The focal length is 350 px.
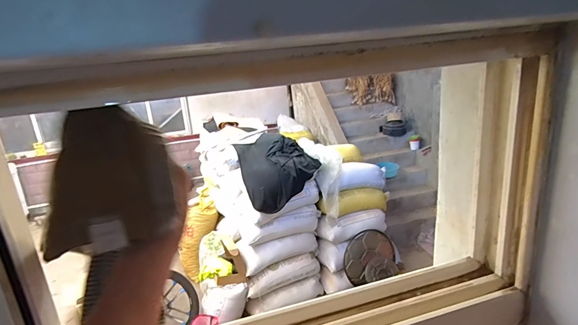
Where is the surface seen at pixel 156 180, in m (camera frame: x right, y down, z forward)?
(-0.114, 0.016, 0.302)

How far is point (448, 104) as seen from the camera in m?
0.563

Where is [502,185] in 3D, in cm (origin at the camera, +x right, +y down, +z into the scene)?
(27.7, 2.9, 45.5)

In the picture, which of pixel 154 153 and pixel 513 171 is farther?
pixel 513 171

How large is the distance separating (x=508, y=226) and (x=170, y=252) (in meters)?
0.419

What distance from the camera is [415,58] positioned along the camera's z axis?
12.10 inches

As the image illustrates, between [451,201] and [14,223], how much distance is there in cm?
60.5

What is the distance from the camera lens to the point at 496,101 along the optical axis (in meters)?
0.441

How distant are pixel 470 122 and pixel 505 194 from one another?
130 millimetres

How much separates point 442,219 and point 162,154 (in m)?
0.520

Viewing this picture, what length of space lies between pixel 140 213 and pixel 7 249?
0.125 m

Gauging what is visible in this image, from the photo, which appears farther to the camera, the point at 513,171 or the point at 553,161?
the point at 513,171

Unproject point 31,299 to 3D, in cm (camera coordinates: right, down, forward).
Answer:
(-24.2, 12.8, 32.9)

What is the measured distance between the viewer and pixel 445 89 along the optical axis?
56.2 centimetres

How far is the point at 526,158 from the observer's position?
41.2 cm

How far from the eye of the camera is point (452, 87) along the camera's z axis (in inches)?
21.48

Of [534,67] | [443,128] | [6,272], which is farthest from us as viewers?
[443,128]

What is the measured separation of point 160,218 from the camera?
0.996 feet

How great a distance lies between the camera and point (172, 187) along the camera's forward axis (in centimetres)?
30.6

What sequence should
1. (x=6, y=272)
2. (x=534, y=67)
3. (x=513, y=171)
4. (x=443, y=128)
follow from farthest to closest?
(x=443, y=128) > (x=513, y=171) > (x=534, y=67) > (x=6, y=272)

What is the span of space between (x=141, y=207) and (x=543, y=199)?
0.434 meters

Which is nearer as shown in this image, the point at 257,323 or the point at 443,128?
the point at 257,323

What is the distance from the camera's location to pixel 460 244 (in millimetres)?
601
